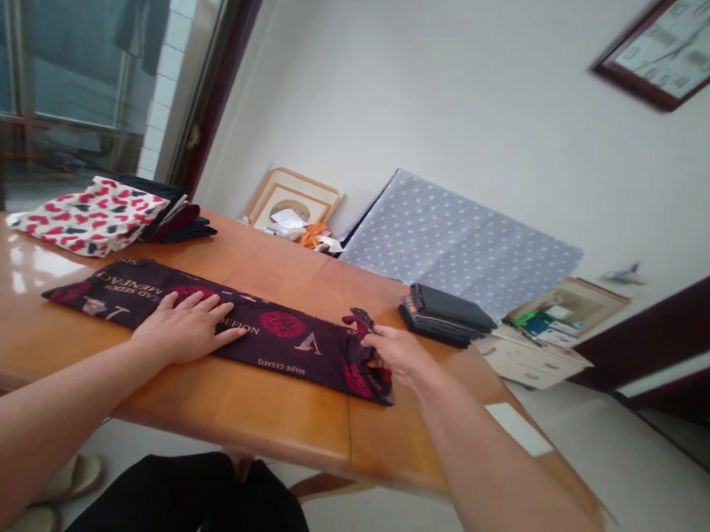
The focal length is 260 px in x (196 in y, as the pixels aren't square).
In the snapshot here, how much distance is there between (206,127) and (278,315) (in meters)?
1.275

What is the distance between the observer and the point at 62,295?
0.977 feet

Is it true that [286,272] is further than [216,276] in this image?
Yes

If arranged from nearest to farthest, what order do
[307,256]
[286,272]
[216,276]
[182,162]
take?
[216,276] < [286,272] < [307,256] < [182,162]

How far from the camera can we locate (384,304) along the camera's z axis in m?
0.821

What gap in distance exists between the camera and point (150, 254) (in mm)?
516

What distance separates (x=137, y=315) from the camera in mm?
326

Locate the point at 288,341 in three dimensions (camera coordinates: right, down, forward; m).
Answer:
(-0.119, 0.177, 0.438)

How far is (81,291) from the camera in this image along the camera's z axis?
316 mm

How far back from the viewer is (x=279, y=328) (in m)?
0.457

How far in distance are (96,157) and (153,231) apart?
1447mm

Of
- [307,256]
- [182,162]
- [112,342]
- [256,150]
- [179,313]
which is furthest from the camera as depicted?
[256,150]

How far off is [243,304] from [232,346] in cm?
12.0

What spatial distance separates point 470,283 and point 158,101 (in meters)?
2.094

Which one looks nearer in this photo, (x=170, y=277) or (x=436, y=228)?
(x=170, y=277)

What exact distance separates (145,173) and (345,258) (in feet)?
4.100

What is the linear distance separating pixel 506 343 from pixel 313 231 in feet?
5.305

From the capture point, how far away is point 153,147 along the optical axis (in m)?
1.136

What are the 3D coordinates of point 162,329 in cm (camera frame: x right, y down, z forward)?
(-25.0, 11.0, 29.6)

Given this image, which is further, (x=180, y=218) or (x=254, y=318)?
(x=180, y=218)

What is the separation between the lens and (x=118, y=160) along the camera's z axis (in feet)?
4.161

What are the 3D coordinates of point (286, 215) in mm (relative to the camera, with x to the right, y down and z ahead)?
(-419, -400, 1496)

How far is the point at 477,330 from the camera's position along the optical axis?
2.440 feet
